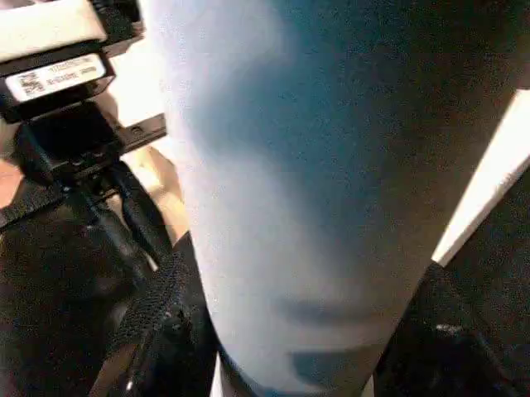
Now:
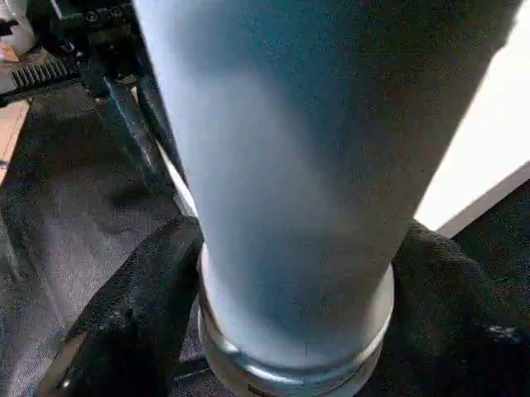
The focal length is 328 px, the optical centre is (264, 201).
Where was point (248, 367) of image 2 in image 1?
out of view
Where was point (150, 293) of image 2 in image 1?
on the gripper
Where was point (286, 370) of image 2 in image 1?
out of view
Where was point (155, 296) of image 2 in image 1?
on the gripper
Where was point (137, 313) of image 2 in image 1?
on the gripper
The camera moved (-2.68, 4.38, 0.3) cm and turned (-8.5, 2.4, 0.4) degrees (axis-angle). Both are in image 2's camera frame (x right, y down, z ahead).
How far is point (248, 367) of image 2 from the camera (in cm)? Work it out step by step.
Same point in image 1: out of view, so can't triangulate
Depth by eye ≈ 8.0 cm
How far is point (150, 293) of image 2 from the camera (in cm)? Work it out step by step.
Same point in image 1: it moves with the camera, so can't triangulate
Depth by eye ≈ 6.7 cm
